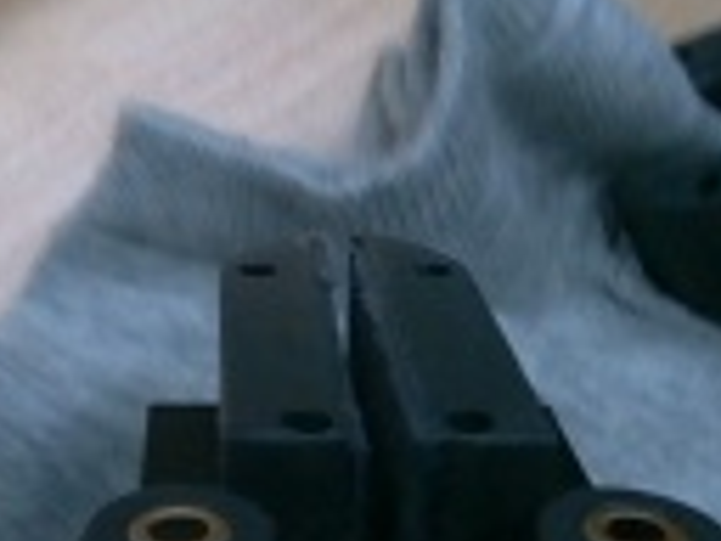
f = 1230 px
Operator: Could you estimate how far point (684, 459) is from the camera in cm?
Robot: approximately 12.6 cm
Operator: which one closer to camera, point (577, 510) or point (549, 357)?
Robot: point (577, 510)
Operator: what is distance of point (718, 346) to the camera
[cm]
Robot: approximately 13.5 cm
